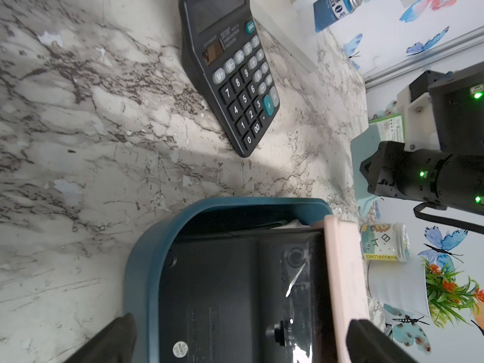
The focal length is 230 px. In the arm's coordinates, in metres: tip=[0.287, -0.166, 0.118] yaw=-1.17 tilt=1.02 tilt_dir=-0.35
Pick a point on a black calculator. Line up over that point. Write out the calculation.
Black calculator: at (231, 79)
Where the gripper would land: (156, 304)
Error right in the image ≈ 0.068 m
Error up in the image ≈ 0.185 m
Image right, in the arm's axes = (cos(yaw), sin(yaw)) = (cos(-1.17), sin(-1.17)) = (0.390, -0.921)
Image up, in the arm's axes = (-sin(yaw), cos(yaw)) = (0.921, 0.390)
Move = error right × image right + error up × image up = 0.068 × (0.390, -0.921) + 0.185 × (0.921, 0.390) = (0.197, 0.010) m
Goal = tip + move = (0.287, -0.166) + (0.197, 0.010) = (0.484, -0.156) m
Distance to move = √(0.197² + 0.010²) = 0.197 m
Lined up before moving (within 0.02 m)? 0.197 ≥ 0.02, so no
